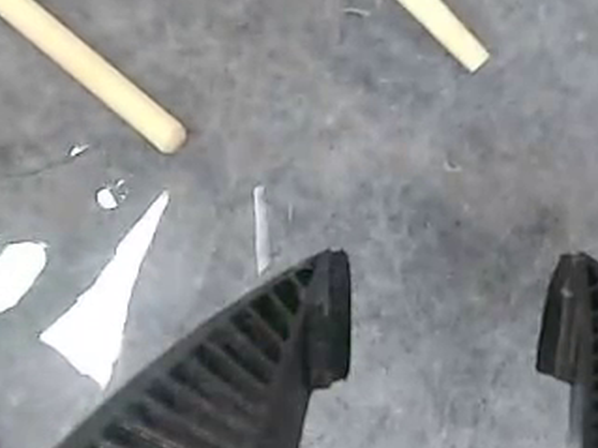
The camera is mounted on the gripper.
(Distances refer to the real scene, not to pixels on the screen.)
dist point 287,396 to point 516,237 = 6.0 cm
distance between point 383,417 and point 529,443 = 2.7 cm
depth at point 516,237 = 14.9 cm
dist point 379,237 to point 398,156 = 1.5 cm
